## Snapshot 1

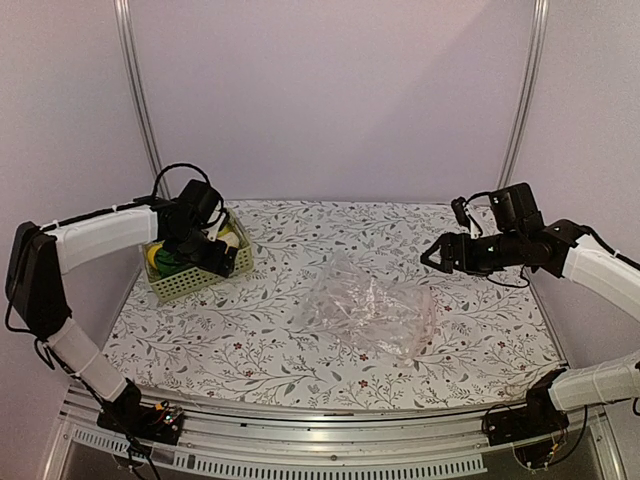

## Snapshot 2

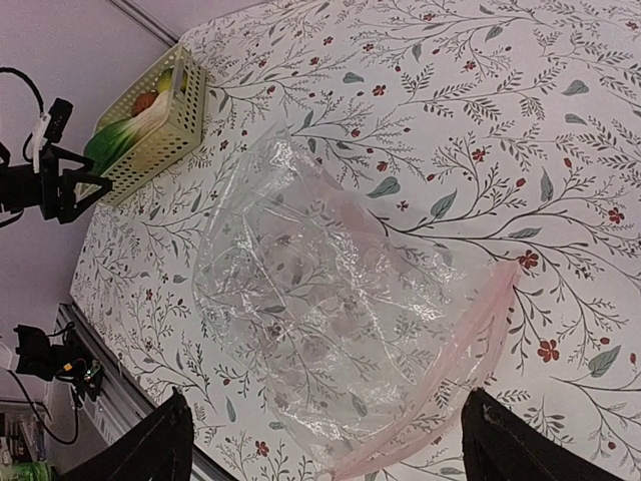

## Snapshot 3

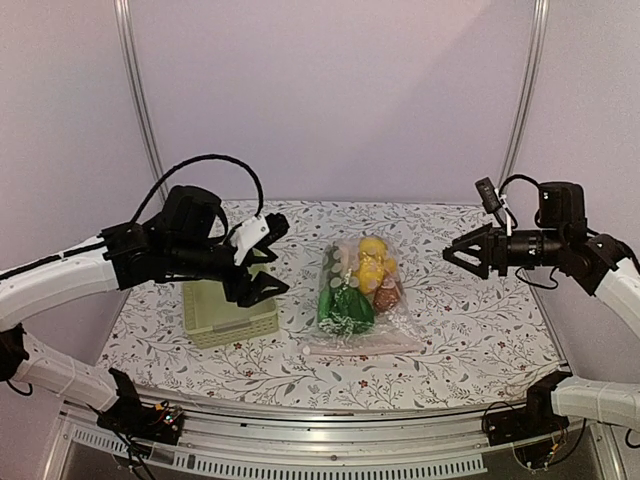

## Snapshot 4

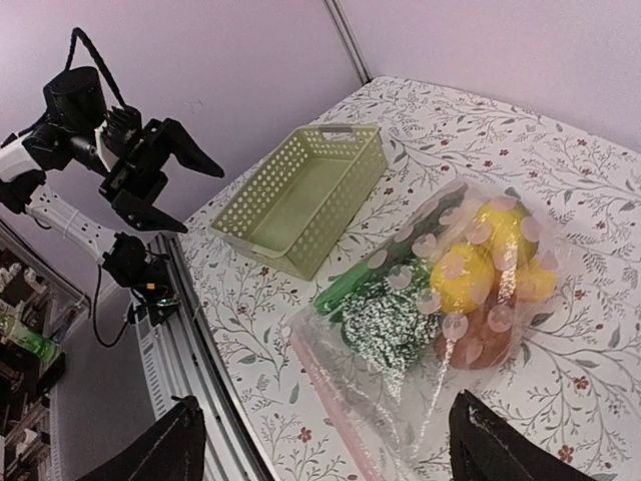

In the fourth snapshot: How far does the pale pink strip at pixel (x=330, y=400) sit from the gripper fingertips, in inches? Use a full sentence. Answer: Distance from the claw tips to the pale pink strip at pixel (x=330, y=400) is estimated at 12.4 inches.
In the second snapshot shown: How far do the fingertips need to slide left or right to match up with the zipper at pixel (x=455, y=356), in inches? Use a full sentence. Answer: Lining my fingers up with the zipper at pixel (x=455, y=356) takes a sideways move of 4.2 inches to the right.
